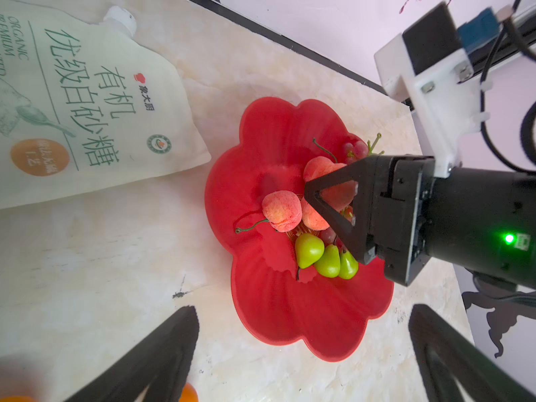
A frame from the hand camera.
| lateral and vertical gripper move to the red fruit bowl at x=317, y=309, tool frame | 0.7 inches to the right, 4.7 inches down |
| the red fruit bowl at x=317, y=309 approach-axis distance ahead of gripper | 3.8 inches |
